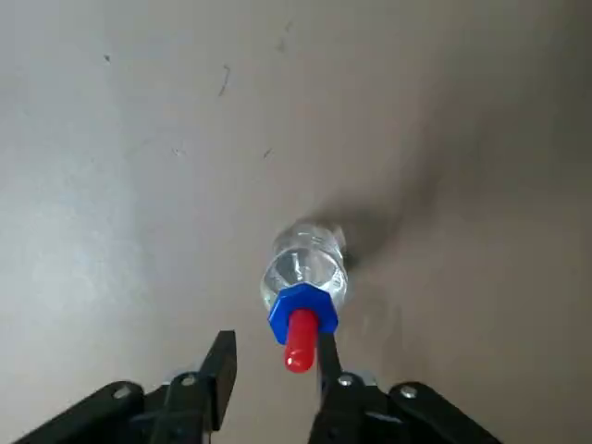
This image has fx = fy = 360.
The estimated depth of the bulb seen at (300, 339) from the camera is 16.5 centimetres.
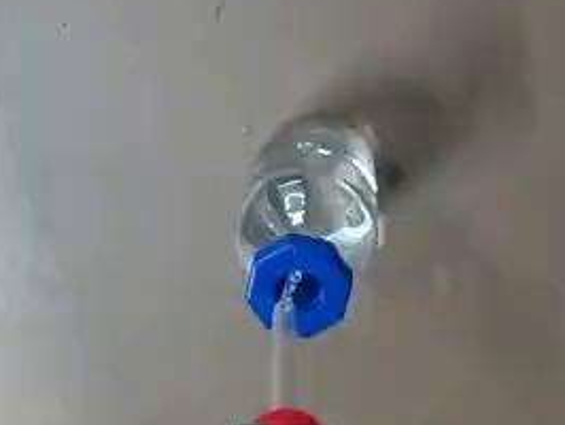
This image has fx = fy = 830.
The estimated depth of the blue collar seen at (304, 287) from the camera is 28.1 centimetres.
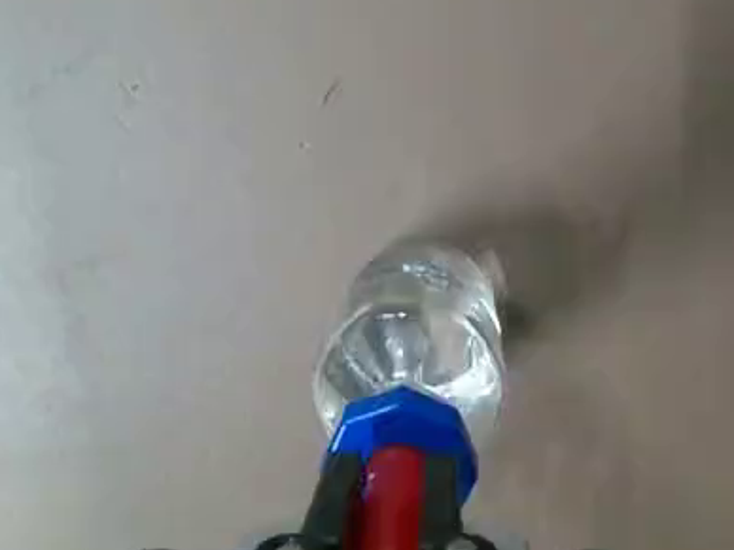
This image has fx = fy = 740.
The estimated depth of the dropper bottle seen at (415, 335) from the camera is 20.8 centimetres.
